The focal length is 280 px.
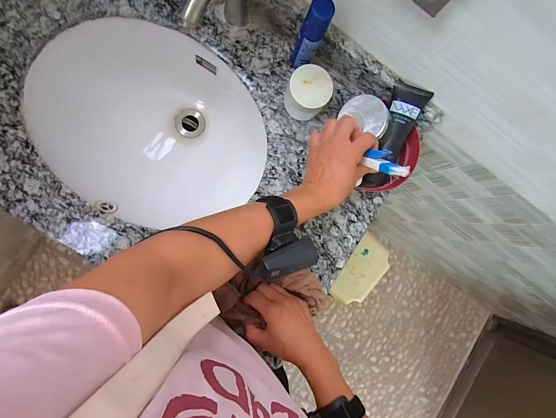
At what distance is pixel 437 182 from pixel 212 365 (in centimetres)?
62.5

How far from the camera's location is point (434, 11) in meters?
0.309

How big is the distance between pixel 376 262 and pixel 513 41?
0.889 metres

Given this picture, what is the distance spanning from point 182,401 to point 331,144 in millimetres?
315

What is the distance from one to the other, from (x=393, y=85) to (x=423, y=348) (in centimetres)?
145.6

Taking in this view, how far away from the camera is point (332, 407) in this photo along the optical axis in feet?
1.135

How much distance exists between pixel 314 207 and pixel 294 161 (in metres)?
0.137

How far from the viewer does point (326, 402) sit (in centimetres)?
34.9

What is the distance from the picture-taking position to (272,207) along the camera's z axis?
0.328 meters

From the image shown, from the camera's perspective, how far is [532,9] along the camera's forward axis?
0.890 feet

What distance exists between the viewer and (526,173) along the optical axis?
18.36 inches

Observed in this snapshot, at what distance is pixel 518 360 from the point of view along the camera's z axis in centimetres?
138.9

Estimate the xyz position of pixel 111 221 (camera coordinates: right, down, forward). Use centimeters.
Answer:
(-25.5, 1.9, 43.1)

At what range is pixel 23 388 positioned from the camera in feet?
0.404

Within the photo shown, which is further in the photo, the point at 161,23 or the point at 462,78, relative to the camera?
the point at 161,23

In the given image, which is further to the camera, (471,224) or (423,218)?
(423,218)

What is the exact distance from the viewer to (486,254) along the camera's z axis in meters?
0.847

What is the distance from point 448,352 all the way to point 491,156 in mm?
1392

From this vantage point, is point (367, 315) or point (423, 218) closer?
point (423, 218)

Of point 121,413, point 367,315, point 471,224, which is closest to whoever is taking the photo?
point 121,413

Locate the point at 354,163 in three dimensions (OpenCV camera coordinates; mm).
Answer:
(99, -60, 365)

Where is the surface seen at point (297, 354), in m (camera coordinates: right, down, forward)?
(0.025, 0.191, 0.369)

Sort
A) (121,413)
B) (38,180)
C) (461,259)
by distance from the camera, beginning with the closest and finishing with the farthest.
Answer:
(121,413) < (38,180) < (461,259)
